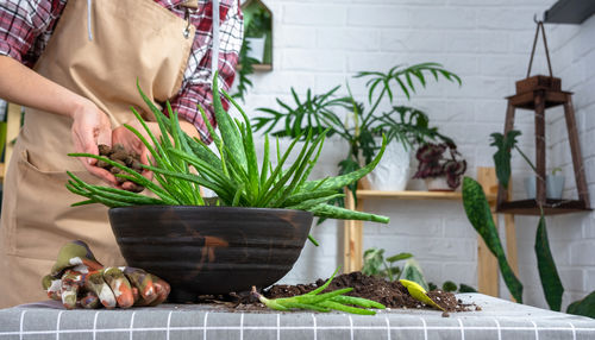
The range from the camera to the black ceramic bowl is 1.46 m.
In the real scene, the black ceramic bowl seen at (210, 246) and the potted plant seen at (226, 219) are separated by 0.05 m, point to point.
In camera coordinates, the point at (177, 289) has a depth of 1.53 m.
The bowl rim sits 1.44 m from the camera.
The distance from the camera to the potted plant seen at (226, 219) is 1.45 m.
